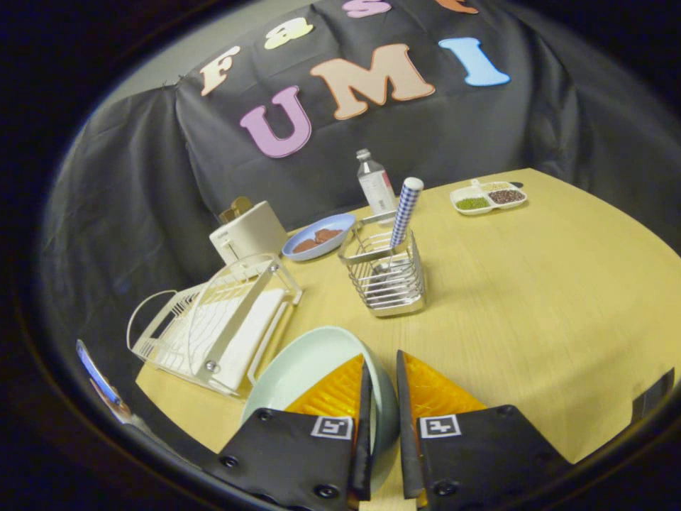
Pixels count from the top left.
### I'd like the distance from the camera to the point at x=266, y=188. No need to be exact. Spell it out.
ninety-three centimetres

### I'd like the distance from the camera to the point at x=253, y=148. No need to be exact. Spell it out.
eighty-four centimetres

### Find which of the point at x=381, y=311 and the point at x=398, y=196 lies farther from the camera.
the point at x=398, y=196

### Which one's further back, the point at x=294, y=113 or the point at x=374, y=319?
the point at x=294, y=113

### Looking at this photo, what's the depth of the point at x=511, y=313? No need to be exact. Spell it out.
eighteen centimetres

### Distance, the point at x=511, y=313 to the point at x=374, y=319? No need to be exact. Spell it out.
sixteen centimetres

